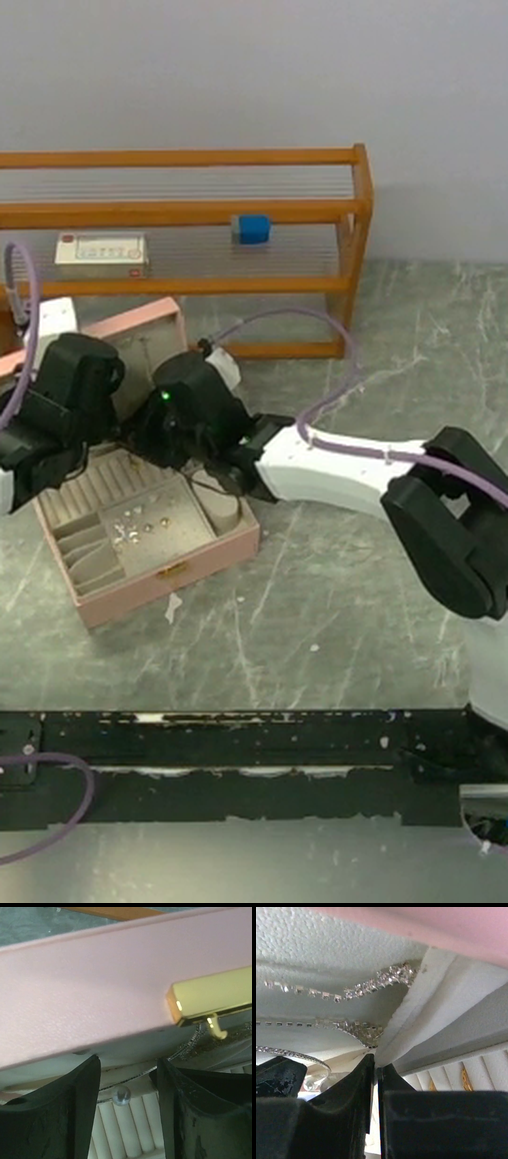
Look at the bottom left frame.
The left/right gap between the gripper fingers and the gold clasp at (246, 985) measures 5 centimeters to the right.
